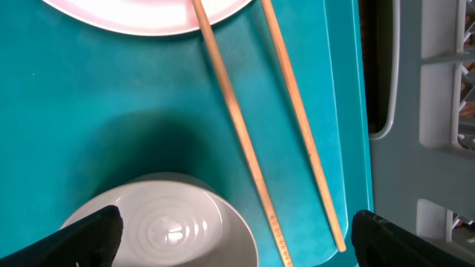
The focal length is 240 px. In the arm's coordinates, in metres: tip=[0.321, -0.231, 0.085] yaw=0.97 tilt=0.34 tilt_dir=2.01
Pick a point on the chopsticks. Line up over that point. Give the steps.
Chopsticks: at (245, 141)
Going straight down, the gripper lands at: (216, 159)
Error right in the picture ≈ 0.018 m
Error up in the picture ≈ 0.018 m
Picture right, in the arm's axes = (cos(yaw), sin(yaw)) = (cos(0.97), sin(0.97)) = (0.565, 0.825)
Picture up, in the arm's axes = (-sin(yaw), cos(yaw)) = (-0.825, 0.565)
Move = error right × picture right + error up × picture up = 0.018 × (0.565, 0.825) + 0.018 × (-0.825, 0.565) = (-0.005, 0.025) m
New position = tip + move = (0.321, -0.231) + (-0.005, 0.025) = (0.316, -0.206) m
Length of the move = √((-0.005)² + 0.025²) = 0.025 m
Lined up to begin with (within 0.02 m)? 0.025 ≥ 0.02, so no
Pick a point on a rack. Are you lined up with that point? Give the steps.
Rack: at (438, 88)
Going straight down, the gripper lands at: (216, 159)
Error right in the picture ≈ 0.122 m
Error up in the picture ≈ 0.053 m
Picture right, in the arm's axes = (cos(yaw), sin(yaw)) = (cos(0.97), sin(0.97)) = (0.565, 0.825)
Picture up, in the arm's axes = (-sin(yaw), cos(yaw)) = (-0.825, 0.565)
Move = error right × picture right + error up × picture up = 0.122 × (0.565, 0.825) + 0.053 × (-0.825, 0.565) = (0.025, 0.131) m
New position = tip + move = (0.321, -0.231) + (0.025, 0.131) = (0.346, -0.100) m
Length of the move = √(0.025² + 0.131²) = 0.133 m
Lined up (within 0.02 m)? 0.133 ≥ 0.02, so no
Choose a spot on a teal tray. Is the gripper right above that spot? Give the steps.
Teal tray: at (89, 88)
Going straight down, the gripper lands at: (216, 159)
Error right in the picture ≈ -0.084 m
Error up in the picture ≈ 0.052 m
Picture right, in the arm's axes = (cos(yaw), sin(yaw)) = (cos(0.97), sin(0.97)) = (0.565, 0.825)
Picture up, in the arm's axes = (-sin(yaw), cos(yaw)) = (-0.825, 0.565)
Move = error right × picture right + error up × picture up = -0.084 × (0.565, 0.825) + 0.052 × (-0.825, 0.565) = (-0.090, -0.040) m
New position = tip + move = (0.321, -0.231) + (-0.090, -0.040) = (0.231, -0.271) m
Length of the move = √((-0.090)² + (-0.040)²) = 0.098 m
Lined up (within 0.02 m)? 0.098 ≥ 0.02, so no
